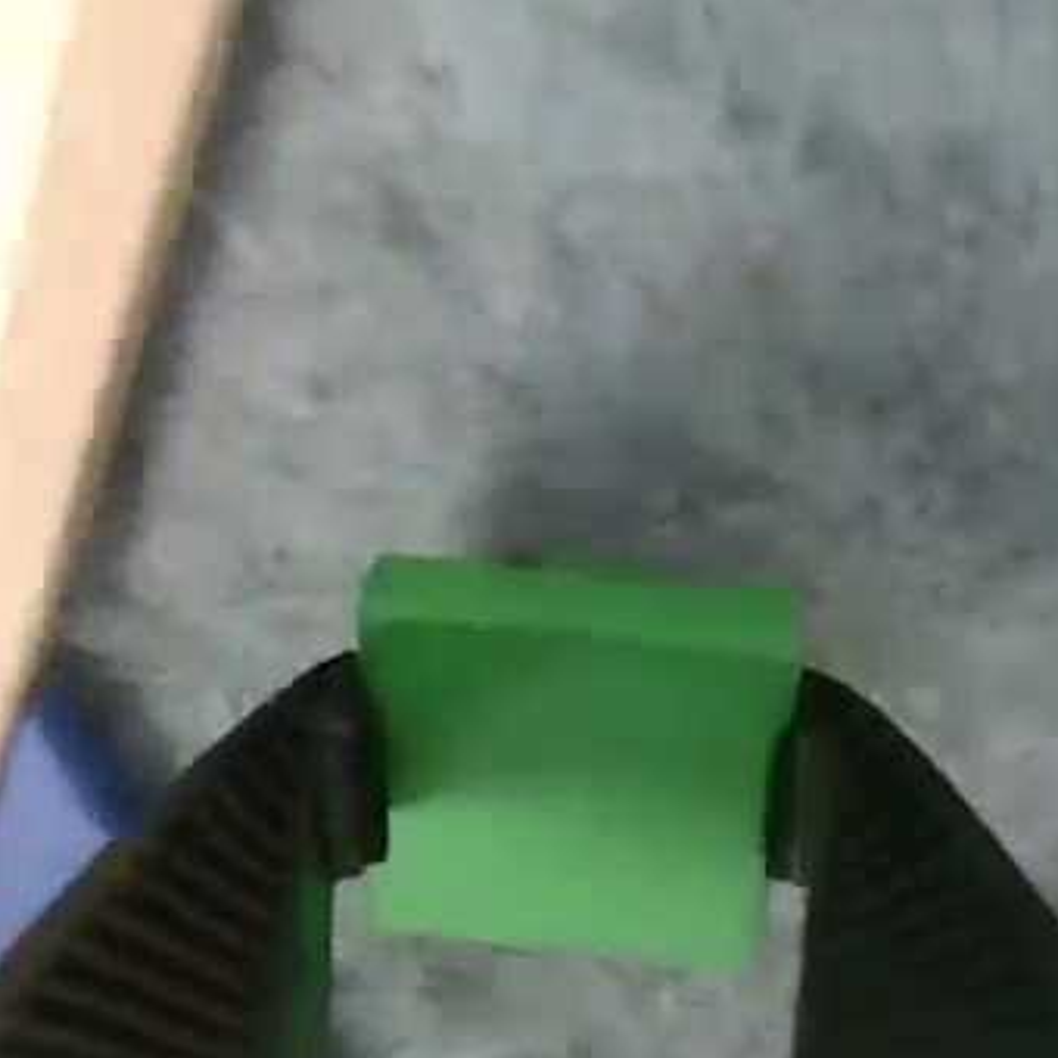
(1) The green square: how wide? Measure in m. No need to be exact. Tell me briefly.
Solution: Something like 0.03 m.
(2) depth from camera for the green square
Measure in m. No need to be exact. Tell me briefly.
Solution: 0.12 m.
